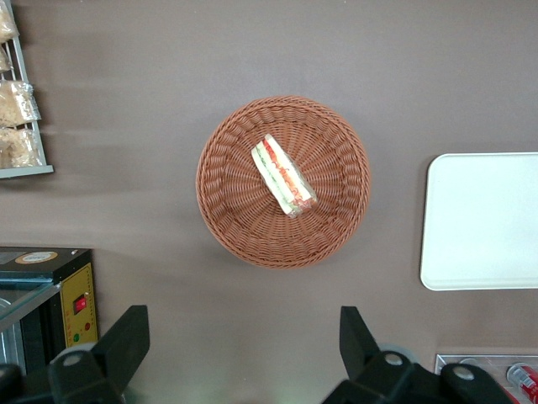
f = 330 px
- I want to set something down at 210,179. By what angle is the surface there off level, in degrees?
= 58
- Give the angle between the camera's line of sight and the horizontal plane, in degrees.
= 80
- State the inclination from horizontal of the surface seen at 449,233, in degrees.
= 0
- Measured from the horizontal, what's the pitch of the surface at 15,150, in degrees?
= 5
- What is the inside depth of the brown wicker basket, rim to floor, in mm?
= 47
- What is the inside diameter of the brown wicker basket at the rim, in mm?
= 274
